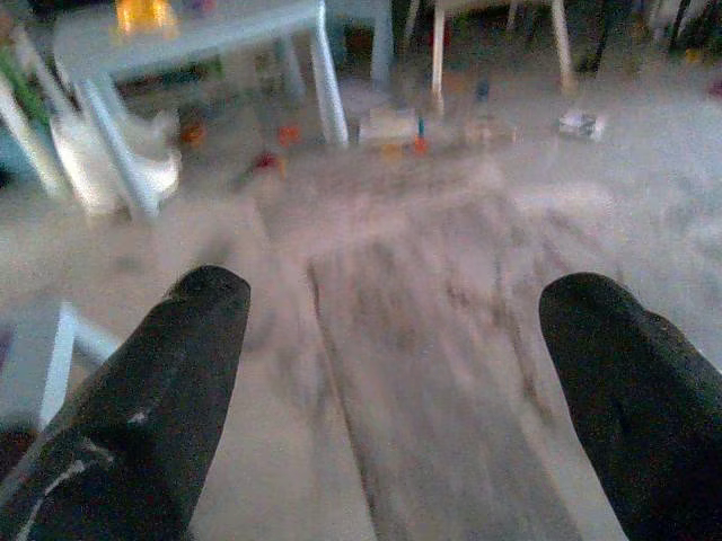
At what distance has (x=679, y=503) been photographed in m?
0.063

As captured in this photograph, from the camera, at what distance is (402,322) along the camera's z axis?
3.306 feet

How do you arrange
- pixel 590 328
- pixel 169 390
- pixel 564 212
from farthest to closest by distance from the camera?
pixel 564 212
pixel 590 328
pixel 169 390

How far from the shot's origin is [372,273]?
3.661 feet

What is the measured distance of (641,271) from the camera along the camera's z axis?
1.056 metres

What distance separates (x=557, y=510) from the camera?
739 millimetres

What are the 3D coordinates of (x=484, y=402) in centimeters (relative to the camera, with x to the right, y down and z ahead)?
(22.4, 24.4, 87.0)

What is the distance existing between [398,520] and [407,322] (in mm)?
391

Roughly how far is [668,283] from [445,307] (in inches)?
19.74

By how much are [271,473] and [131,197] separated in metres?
0.895

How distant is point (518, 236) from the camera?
1163 mm

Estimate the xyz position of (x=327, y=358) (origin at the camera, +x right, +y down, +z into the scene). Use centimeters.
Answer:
(-7.9, 17.8, 96.3)

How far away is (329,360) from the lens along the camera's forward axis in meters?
0.961

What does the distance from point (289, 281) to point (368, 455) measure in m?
0.467

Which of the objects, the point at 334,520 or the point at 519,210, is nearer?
the point at 334,520

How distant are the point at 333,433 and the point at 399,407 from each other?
0.134m

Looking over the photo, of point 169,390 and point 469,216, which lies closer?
point 169,390

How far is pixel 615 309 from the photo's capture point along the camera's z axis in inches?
3.16

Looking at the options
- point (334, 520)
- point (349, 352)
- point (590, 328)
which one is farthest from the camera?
point (349, 352)

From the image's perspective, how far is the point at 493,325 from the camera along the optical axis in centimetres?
98.2

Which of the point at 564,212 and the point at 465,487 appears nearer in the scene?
the point at 465,487

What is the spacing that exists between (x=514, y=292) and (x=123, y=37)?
3.917ft

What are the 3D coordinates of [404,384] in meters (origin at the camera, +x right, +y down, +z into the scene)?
(0.076, 0.219, 0.909)
